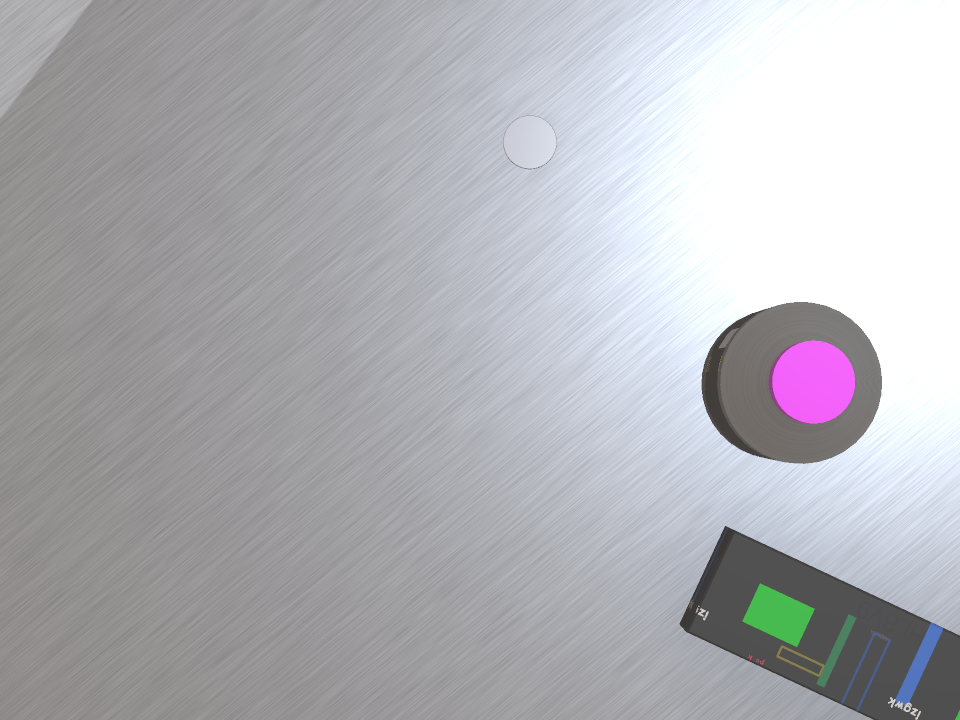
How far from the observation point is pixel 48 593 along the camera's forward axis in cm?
112.3

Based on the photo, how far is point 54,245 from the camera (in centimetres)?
112.5

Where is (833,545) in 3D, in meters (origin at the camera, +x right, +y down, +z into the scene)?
(0.144, 0.076, 1.124)

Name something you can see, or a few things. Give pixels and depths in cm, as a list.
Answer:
- bottle (792, 383): 99.7 cm

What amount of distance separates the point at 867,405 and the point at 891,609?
9.9cm

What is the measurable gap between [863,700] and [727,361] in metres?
0.153

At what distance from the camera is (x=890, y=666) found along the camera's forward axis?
1083 millimetres

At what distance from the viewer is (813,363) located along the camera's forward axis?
997 mm

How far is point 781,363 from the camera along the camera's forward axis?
99.7 cm

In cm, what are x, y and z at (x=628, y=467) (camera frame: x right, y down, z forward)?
(6.0, 4.4, 112.4)

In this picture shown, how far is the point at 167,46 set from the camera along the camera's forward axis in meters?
1.127

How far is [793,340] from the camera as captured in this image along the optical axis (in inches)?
40.00

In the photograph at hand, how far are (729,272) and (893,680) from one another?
0.178 meters

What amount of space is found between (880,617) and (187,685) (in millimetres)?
281

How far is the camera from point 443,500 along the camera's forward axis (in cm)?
112.4
